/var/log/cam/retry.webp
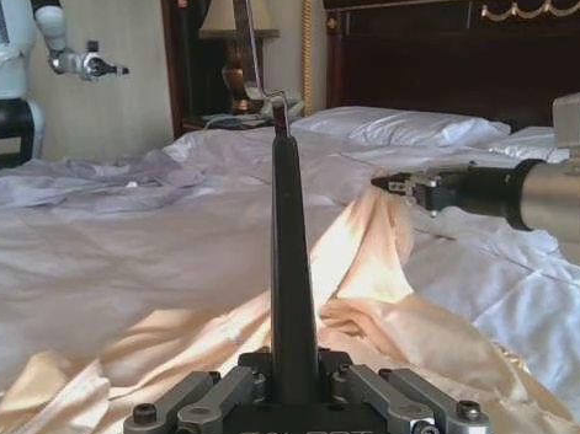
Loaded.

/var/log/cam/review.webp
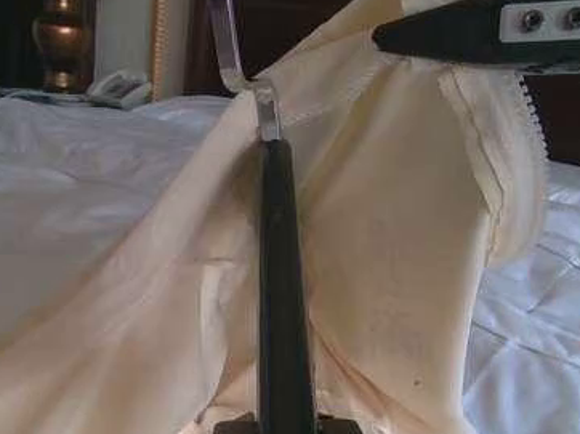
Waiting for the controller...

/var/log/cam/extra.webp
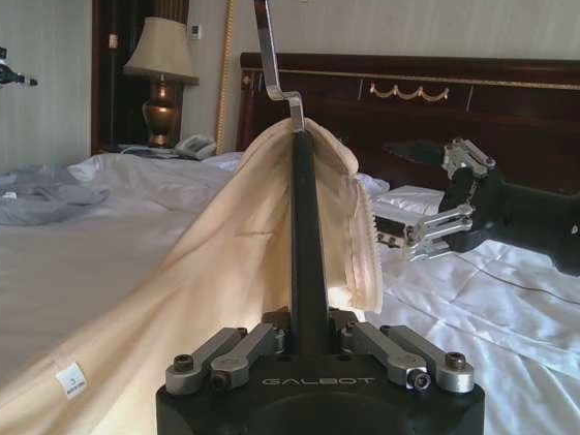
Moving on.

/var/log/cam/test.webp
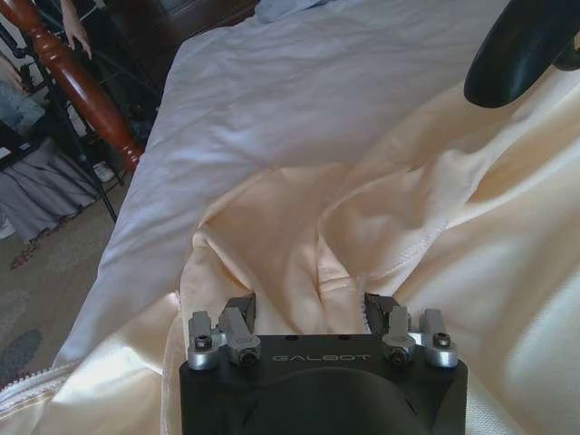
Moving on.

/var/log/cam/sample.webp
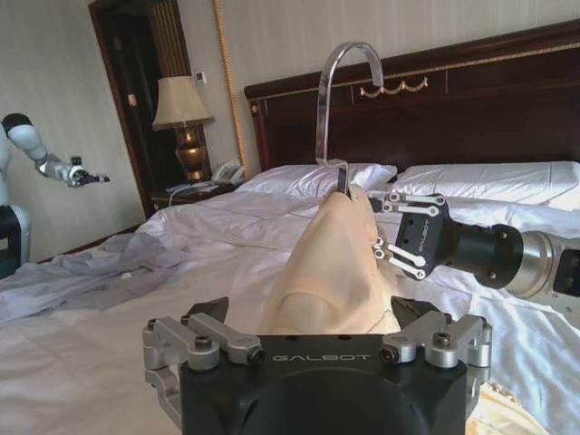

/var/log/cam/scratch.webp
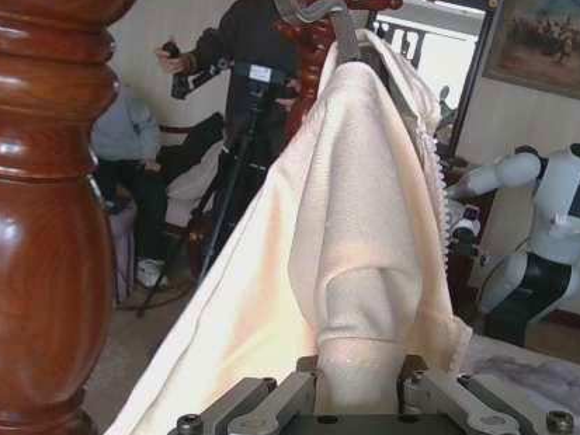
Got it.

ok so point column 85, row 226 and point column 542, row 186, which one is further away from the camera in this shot point column 542, row 186
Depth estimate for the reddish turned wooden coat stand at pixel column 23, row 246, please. That's 25.8 cm.
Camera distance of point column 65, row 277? Around 27.0 cm.
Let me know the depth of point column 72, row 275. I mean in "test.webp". Maybe 175.1 cm.
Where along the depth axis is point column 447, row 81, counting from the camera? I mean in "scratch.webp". It's about 325.8 cm away.
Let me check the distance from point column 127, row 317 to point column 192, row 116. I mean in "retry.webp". Around 340.0 cm.
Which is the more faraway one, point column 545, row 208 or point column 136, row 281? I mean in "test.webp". I'd go with point column 136, row 281.
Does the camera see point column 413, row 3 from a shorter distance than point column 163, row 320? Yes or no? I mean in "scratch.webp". no
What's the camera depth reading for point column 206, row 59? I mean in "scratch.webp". Maybe 195.2 cm.
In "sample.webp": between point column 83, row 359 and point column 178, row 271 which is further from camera Point column 178, row 271 is deeper.
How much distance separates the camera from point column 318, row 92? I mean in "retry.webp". It's roughly 265.7 cm from the lens.
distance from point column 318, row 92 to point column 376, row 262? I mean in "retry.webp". About 216.7 cm.
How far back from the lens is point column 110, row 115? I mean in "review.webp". 155.4 cm or so.
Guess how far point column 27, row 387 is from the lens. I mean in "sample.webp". It's about 66.3 cm away.
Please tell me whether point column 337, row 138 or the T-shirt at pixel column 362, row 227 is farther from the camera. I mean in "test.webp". That's point column 337, row 138.
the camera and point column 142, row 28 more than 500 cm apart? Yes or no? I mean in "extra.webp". no
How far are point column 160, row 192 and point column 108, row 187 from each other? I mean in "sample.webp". approx 127.4 cm
